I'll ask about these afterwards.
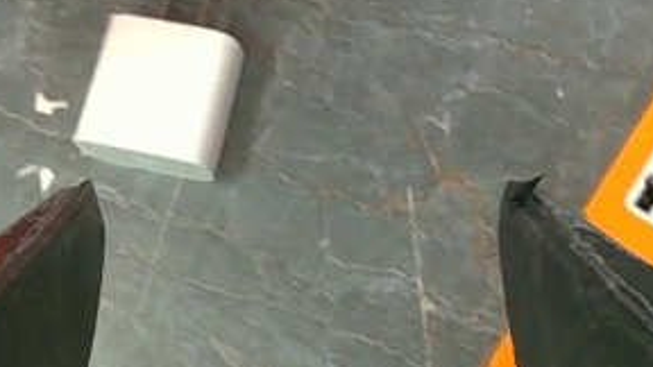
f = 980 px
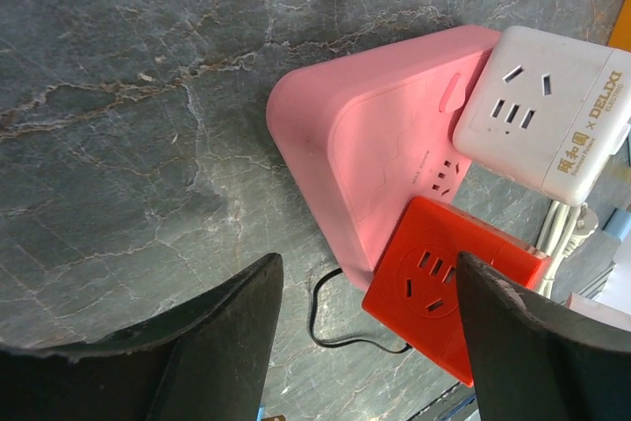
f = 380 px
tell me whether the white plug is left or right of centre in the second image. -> right
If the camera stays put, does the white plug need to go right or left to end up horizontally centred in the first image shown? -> right
